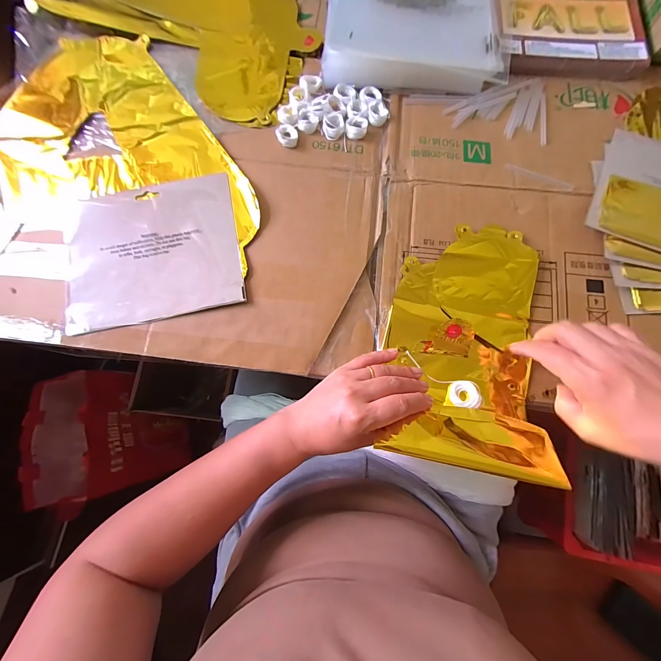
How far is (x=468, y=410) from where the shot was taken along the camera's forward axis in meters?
0.280

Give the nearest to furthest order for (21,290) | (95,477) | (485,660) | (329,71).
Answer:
1. (485,660)
2. (21,290)
3. (329,71)
4. (95,477)

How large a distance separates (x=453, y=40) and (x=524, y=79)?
10.9cm

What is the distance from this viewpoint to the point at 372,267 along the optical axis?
0.346m

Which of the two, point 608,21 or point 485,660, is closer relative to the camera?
point 485,660

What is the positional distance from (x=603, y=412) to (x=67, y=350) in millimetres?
516

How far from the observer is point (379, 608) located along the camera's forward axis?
0.635ft

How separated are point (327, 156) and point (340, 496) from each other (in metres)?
0.406

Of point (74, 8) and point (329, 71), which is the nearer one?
point (329, 71)

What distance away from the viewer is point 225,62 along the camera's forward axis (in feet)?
1.353

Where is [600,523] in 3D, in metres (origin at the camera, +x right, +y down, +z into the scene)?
(0.433, 0.311, 0.483)

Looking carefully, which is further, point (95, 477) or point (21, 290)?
point (95, 477)

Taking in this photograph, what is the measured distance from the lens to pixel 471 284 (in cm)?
33.2

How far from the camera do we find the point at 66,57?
1.392 ft

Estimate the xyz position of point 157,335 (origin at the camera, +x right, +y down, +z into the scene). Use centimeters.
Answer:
(-19.0, 0.6, 33.1)

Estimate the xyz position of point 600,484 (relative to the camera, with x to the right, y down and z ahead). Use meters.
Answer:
(0.442, 0.252, 0.492)

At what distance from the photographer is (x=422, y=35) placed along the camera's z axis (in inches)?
15.08

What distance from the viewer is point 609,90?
398 millimetres

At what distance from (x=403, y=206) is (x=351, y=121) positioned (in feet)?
0.433

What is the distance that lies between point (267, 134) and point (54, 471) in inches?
34.64

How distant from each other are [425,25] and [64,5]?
0.508m

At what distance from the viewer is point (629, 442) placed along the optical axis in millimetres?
216

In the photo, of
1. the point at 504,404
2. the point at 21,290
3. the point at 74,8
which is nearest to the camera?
the point at 504,404
